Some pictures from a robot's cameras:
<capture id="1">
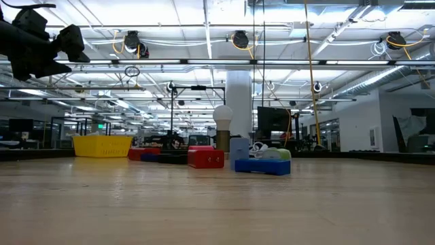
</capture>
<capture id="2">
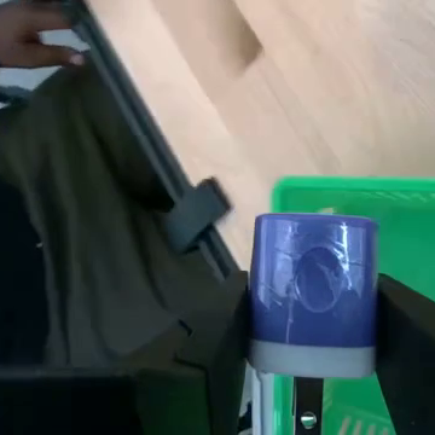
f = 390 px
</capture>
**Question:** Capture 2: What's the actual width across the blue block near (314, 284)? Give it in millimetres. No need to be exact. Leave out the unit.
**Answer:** 28

